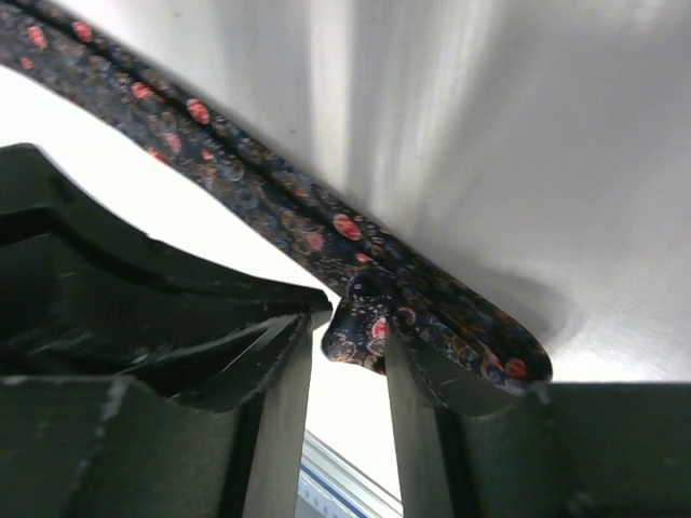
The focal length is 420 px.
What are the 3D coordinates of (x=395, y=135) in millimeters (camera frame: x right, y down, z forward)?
(14, -41, 135)

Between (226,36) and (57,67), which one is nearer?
(226,36)

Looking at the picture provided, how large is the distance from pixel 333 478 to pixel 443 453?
0.292 metres

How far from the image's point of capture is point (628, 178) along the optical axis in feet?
0.331

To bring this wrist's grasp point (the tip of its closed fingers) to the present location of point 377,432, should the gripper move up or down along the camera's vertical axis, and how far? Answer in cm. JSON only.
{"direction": "down", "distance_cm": 8.2}

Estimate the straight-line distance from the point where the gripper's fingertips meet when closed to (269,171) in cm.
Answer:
6.8

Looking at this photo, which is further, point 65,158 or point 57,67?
point 65,158

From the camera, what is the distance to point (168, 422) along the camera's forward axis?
0.145 ft

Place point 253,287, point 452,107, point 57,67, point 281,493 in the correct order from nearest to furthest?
point 281,493 < point 452,107 < point 253,287 < point 57,67

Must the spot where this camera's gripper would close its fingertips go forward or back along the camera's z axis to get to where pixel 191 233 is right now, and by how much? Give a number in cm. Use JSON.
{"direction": "forward", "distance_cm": 10.3}

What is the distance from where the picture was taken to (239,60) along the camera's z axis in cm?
15.8

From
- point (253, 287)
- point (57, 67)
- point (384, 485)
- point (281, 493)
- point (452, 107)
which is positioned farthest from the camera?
point (384, 485)

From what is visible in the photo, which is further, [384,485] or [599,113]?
[384,485]

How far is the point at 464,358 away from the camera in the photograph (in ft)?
0.483

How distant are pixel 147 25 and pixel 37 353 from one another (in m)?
0.158

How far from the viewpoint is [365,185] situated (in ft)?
0.503

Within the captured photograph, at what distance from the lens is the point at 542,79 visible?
0.332 feet

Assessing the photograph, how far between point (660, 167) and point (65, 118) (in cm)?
32.6

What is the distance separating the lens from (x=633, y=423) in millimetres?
33

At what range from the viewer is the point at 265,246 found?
0.211 meters

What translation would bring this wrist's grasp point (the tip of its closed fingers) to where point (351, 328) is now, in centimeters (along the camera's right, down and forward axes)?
(0.2, 0.7, 0.4)

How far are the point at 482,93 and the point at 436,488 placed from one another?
9.5 cm

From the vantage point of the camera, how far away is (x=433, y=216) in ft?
0.468

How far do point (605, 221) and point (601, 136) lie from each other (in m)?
0.023

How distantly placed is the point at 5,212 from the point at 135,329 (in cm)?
4.1

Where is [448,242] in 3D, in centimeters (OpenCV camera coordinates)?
(3.4, -0.7, 14.4)

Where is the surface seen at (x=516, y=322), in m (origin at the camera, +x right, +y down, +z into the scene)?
(0.057, 0.020, 0.143)
